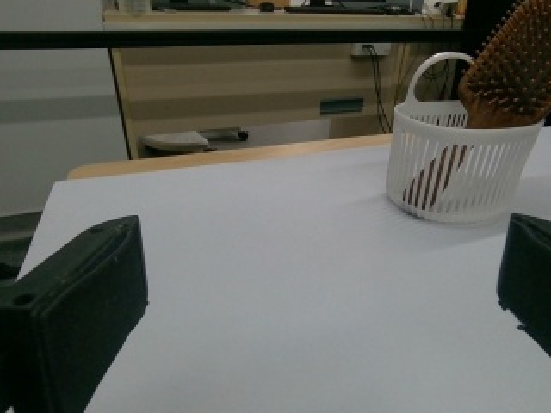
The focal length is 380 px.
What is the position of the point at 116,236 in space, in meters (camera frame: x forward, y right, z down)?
(0.082, -0.035, 0.007)

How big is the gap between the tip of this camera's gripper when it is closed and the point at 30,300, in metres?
0.074

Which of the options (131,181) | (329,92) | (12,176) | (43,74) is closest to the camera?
(131,181)

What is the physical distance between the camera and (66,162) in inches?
52.85

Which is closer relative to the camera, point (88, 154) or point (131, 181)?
point (131, 181)

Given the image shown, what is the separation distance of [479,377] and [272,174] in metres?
0.294

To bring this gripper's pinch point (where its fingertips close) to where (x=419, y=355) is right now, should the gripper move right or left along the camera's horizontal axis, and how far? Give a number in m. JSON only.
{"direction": "right", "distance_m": 0.074}

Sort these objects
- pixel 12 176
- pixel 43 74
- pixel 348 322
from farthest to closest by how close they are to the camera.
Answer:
pixel 12 176, pixel 43 74, pixel 348 322

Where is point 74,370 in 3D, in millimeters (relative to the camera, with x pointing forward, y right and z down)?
(65, -35, 29)

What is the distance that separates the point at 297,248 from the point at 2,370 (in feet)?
0.865

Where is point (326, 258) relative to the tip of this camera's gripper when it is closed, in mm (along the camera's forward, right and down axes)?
(188, 30, 35)

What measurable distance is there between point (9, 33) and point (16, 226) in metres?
0.754

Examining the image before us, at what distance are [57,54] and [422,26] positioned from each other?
138.0 centimetres

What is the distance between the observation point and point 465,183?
32.5cm

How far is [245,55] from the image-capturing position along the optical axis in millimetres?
1404

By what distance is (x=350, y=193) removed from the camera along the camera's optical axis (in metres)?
0.402

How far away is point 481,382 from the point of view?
0.669 feet

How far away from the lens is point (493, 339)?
23.0 centimetres

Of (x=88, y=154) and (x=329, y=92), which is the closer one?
(x=88, y=154)

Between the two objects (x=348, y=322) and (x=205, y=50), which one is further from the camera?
(x=205, y=50)

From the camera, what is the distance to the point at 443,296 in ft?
0.863

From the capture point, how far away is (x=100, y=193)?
1.289 feet

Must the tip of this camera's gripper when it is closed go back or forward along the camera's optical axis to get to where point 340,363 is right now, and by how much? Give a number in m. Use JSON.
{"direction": "forward", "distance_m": 0.101}

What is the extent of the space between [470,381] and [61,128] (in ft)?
4.660

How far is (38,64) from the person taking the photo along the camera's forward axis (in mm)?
1187

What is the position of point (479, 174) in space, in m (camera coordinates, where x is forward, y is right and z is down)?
(0.320, 0.177, -0.028)

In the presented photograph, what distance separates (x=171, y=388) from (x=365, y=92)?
1.626 metres
